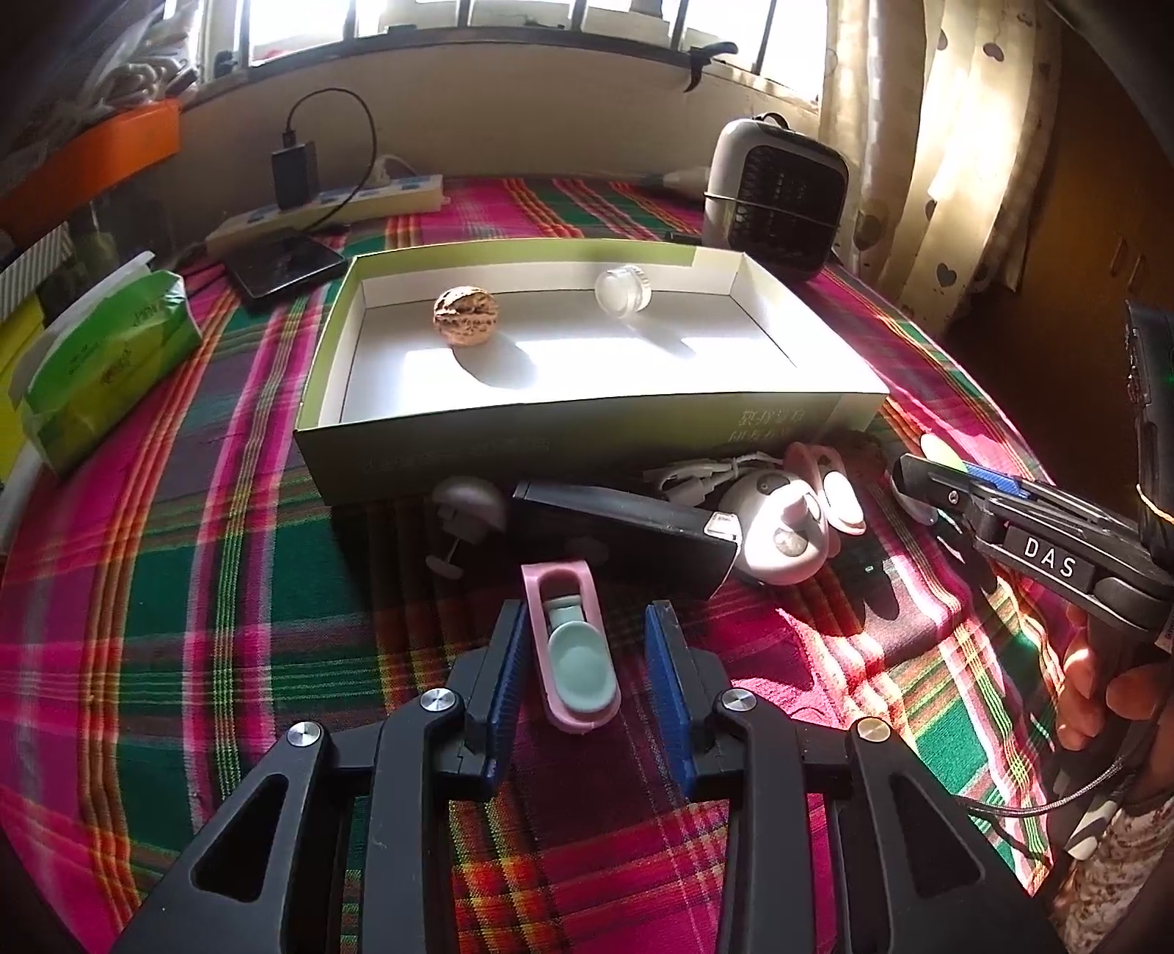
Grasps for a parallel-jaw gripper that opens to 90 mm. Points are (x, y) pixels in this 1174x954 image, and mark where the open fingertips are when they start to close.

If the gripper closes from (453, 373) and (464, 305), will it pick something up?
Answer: Yes

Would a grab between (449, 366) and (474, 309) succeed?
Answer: Yes

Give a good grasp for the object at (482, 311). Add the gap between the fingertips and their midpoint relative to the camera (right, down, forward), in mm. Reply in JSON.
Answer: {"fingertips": [[434, 353], [499, 318]], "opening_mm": 43, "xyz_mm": [-57, -79, 203]}

